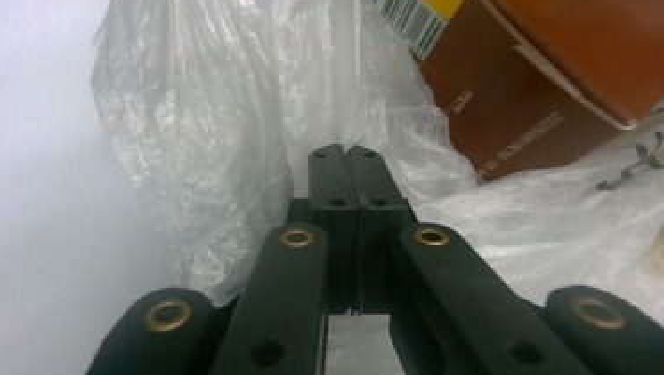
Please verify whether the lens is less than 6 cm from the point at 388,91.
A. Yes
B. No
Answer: B. No
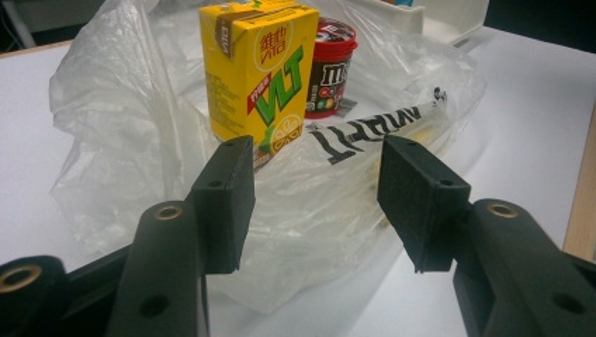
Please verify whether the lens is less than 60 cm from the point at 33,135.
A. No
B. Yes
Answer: B. Yes
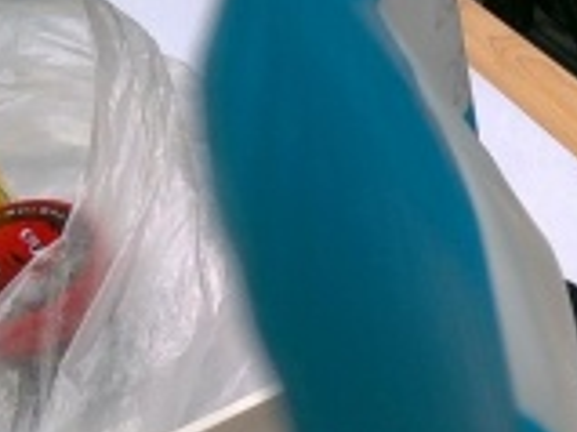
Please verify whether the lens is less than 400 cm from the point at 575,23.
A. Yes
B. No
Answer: A. Yes
